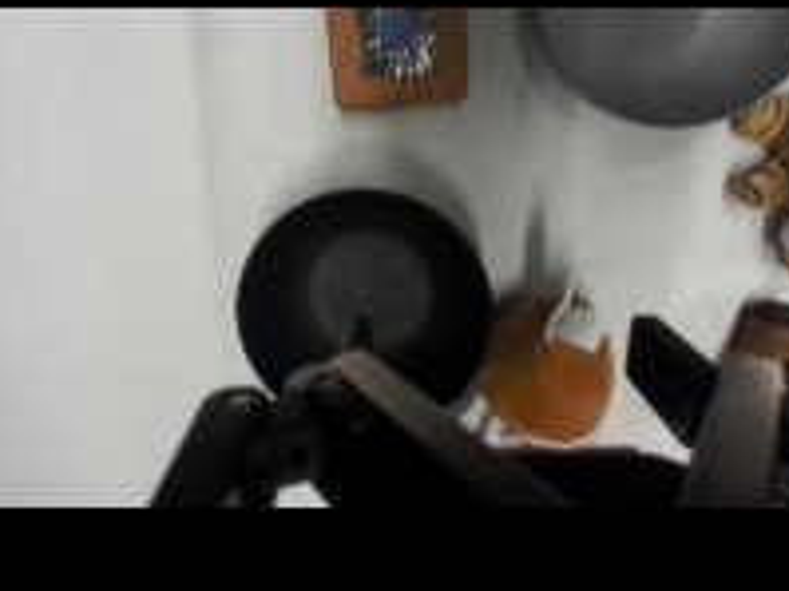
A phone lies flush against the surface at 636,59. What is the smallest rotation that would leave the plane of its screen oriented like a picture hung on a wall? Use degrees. Roughly 85 degrees.
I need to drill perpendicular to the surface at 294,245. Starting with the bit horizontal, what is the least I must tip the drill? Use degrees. Roughly 26 degrees.
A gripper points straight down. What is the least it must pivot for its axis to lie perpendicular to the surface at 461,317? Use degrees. Roughly 60 degrees.
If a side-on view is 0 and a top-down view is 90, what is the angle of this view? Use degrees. Roughly 72 degrees.
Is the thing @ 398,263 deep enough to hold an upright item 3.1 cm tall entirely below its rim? Yes.
